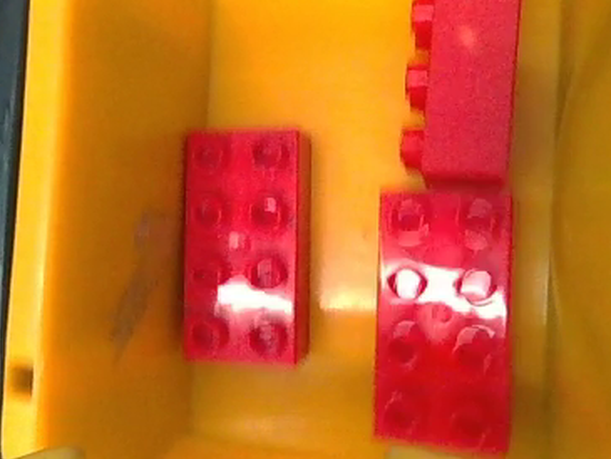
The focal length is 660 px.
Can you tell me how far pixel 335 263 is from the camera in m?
0.19

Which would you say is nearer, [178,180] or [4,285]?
[4,285]

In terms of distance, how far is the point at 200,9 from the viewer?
0.623 ft

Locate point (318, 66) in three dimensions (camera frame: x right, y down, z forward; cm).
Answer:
(0.4, -4.8, 19.4)

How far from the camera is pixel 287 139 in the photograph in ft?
0.57

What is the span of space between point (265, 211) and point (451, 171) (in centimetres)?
5.0

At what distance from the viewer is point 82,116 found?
0.441 feet

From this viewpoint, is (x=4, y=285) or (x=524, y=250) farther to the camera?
(x=524, y=250)

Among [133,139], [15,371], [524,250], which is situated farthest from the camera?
[524,250]

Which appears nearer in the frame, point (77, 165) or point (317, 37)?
point (77, 165)

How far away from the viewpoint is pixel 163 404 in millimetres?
176

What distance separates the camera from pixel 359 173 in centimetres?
19.0

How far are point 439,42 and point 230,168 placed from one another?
0.06 meters

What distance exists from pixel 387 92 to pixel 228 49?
0.05 metres

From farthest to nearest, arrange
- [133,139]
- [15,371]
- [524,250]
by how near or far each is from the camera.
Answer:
[524,250], [133,139], [15,371]

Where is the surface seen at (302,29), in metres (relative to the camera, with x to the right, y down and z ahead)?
(-0.001, -0.059, 0.195)

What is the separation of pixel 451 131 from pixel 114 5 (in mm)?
81

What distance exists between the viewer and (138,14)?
154 millimetres

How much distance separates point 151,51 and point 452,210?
8.3 cm

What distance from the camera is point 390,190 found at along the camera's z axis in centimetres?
18.8

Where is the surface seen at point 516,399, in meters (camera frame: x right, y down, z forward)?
(0.053, 0.043, 0.172)

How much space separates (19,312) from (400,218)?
8.9cm

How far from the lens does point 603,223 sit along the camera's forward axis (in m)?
0.12
